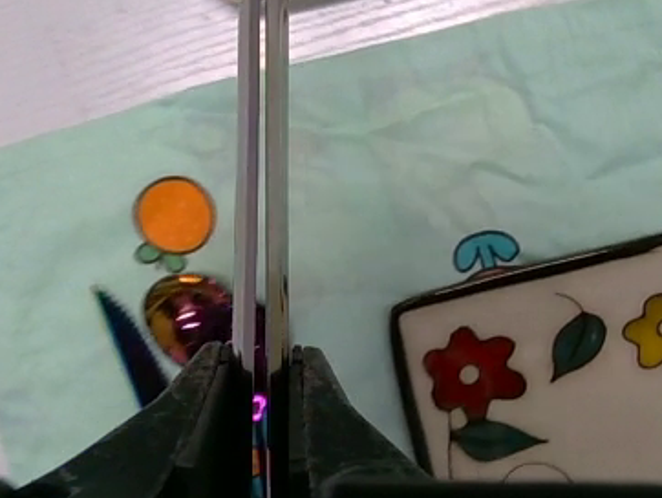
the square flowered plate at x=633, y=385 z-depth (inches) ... 11.9
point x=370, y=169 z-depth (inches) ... 11.9
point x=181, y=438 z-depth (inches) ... 3.6
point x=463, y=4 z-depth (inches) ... 11.5
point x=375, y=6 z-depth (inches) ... 11.6
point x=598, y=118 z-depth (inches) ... 11.7
